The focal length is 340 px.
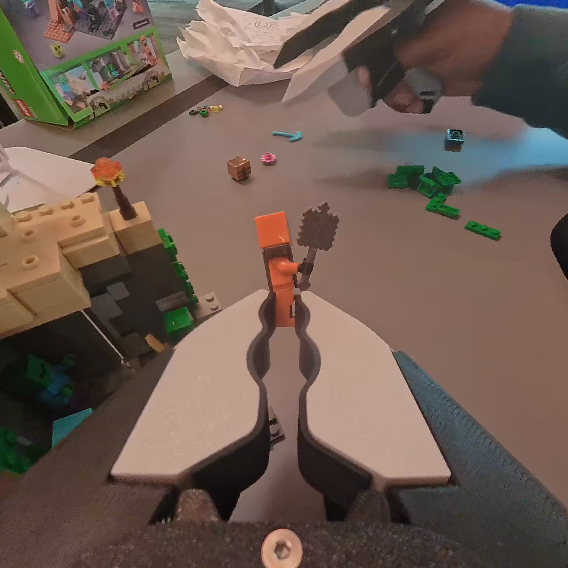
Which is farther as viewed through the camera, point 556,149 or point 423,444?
point 556,149

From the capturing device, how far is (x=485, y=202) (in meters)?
0.29

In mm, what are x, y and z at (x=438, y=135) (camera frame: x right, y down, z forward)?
(162, -153, 371)

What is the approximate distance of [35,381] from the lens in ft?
0.46

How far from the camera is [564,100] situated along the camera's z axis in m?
0.28

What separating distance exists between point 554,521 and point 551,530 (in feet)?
0.39

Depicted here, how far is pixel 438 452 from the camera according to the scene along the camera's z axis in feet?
0.21

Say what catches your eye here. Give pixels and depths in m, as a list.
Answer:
- tan-and-grey brick build (16, 279): 0.109 m
- orange minifigure (277, 261): 0.130 m

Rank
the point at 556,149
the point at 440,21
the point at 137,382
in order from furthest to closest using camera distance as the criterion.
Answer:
1. the point at 556,149
2. the point at 440,21
3. the point at 137,382

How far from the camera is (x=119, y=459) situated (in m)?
0.06

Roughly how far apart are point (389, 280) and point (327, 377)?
0.16m

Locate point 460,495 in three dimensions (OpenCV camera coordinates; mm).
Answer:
(32, 38, 56)

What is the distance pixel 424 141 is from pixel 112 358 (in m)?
0.35

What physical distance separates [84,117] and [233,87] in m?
0.20

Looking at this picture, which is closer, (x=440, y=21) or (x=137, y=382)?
(x=137, y=382)

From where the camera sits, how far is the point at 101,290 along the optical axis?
0.16 metres

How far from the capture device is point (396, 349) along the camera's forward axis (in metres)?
0.20

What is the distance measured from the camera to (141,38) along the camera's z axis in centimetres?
49.0
